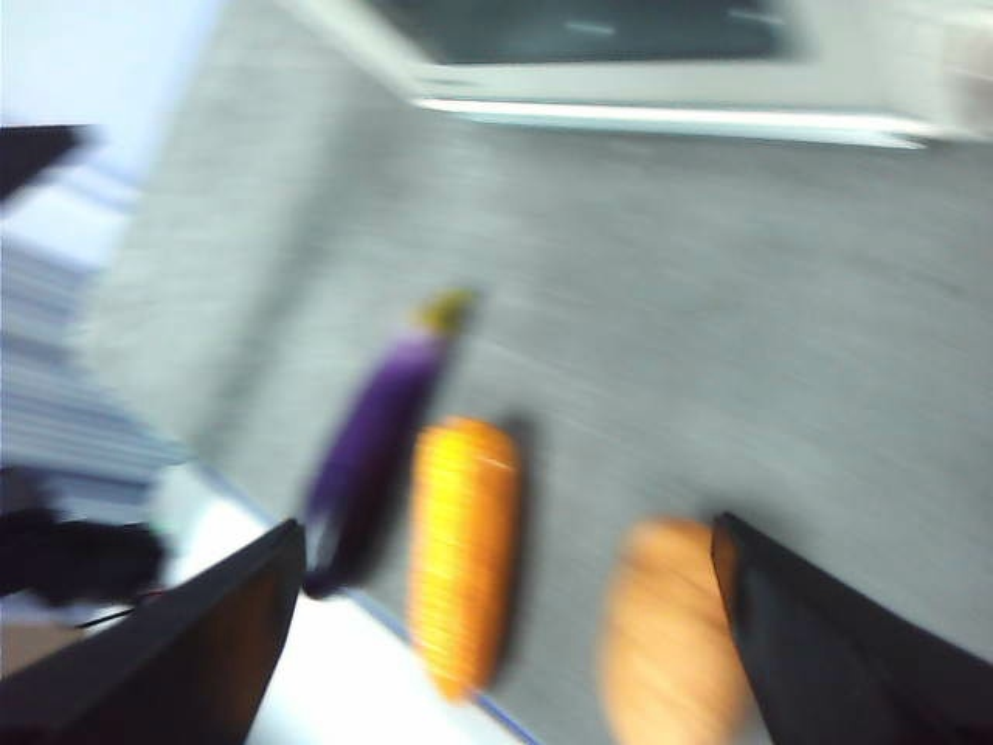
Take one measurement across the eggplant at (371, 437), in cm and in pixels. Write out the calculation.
Actual size ≈ 4.4 cm
Edges: (341, 425), (409, 452)
Apparent size = sqrt((409 - 341)^2 + (452 - 425)^2) = 73 px
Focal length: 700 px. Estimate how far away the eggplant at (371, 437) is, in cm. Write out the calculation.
Distance = focal length * actual size / apparent size = 700 * 4.4 / 73 = 42.2 cm
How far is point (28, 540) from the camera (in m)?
0.474
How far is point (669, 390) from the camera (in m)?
0.340
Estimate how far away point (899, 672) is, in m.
0.073
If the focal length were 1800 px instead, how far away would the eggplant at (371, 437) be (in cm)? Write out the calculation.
Distance = focal length * actual size / apparent size = 1800 * 4.4 / 73 = 108.5 cm
